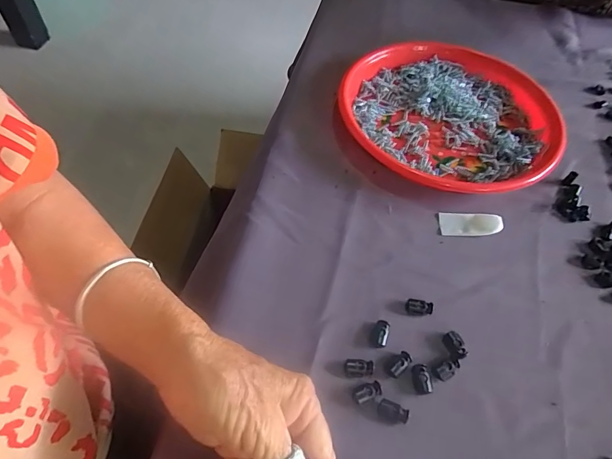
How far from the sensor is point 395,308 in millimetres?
337

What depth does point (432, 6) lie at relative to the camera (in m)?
0.636

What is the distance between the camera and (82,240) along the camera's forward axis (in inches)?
10.15

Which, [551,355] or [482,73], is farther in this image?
[482,73]

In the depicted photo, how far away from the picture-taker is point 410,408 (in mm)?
291

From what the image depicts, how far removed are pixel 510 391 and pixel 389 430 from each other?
3.84 inches

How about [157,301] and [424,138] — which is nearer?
[157,301]

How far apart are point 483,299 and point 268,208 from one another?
0.205 metres

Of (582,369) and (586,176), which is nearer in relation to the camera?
(582,369)

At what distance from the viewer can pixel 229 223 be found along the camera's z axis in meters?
0.389

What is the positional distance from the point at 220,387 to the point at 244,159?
2.034 feet

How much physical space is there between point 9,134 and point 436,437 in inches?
12.86

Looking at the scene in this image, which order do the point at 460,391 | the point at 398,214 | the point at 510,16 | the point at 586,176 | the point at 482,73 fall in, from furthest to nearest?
the point at 510,16 > the point at 482,73 > the point at 586,176 > the point at 398,214 > the point at 460,391

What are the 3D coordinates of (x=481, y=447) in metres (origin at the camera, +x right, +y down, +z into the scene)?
(0.120, 0.150, 0.281)

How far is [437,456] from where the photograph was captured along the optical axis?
276 mm

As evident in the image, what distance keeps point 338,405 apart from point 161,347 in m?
0.135

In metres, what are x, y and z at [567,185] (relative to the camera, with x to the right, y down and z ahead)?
(0.266, -0.045, 0.417)

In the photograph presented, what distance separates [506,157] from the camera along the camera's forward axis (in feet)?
1.398

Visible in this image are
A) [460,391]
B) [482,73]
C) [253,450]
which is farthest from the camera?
[482,73]

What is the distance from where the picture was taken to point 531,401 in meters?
0.300

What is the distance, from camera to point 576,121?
1.590ft

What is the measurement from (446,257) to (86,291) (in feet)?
0.933

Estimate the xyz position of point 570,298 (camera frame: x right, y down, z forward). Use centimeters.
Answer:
(22.6, 5.9, 35.0)
